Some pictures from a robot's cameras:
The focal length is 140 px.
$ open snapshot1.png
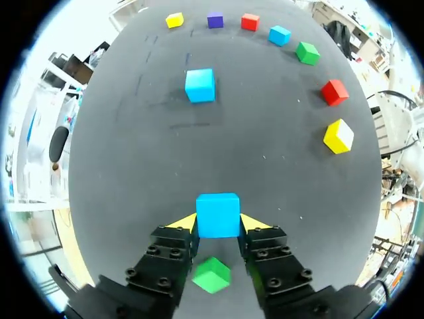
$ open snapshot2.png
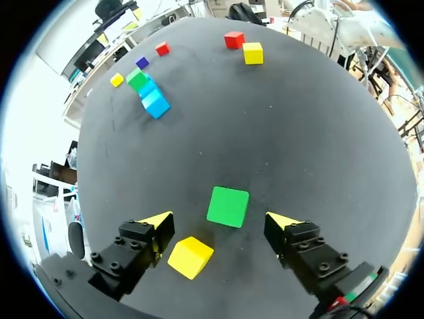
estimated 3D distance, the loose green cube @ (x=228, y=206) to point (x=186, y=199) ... 60 millimetres
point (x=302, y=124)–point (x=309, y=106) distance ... 33 millimetres
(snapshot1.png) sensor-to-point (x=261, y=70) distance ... 164 millimetres
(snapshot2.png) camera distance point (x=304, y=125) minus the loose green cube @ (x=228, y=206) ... 30 millimetres
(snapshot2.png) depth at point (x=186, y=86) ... 204 millimetres
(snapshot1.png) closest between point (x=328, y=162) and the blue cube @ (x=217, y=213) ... the blue cube @ (x=217, y=213)
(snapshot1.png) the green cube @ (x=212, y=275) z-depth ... 111 millimetres
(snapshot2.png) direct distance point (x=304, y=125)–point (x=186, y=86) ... 189 millimetres
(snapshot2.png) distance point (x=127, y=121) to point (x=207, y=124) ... 177 millimetres
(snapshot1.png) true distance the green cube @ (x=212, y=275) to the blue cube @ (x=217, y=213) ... 84 millimetres
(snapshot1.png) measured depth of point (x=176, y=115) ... 164 millimetres
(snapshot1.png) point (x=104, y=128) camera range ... 173 millimetres
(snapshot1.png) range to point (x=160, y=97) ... 169 millimetres
